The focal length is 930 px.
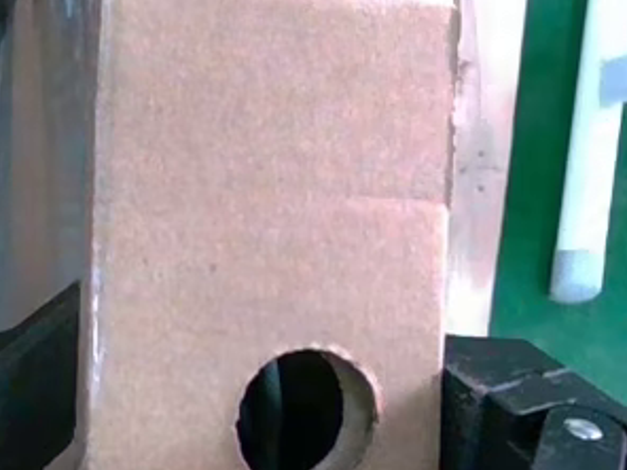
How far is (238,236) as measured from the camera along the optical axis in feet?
0.405

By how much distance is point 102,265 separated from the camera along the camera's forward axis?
0.386ft

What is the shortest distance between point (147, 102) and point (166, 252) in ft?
0.065

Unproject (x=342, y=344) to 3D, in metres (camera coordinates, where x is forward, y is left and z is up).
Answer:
(0.128, -0.003, -0.015)

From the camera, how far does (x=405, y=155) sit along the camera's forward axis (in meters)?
0.131

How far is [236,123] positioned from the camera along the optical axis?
0.124m

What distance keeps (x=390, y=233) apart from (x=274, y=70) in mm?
27

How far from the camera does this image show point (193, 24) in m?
0.122

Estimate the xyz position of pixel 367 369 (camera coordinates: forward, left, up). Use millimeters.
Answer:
(129, -7, -19)

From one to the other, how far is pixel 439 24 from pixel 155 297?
0.180ft

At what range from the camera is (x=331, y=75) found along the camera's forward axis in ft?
0.420

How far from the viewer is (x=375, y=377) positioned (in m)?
0.130

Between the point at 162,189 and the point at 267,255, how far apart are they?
17 millimetres

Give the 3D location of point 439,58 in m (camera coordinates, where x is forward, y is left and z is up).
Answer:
(0.133, -0.017, 0.024)

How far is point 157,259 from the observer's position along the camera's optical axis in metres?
0.120

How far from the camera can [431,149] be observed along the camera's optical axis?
133 millimetres
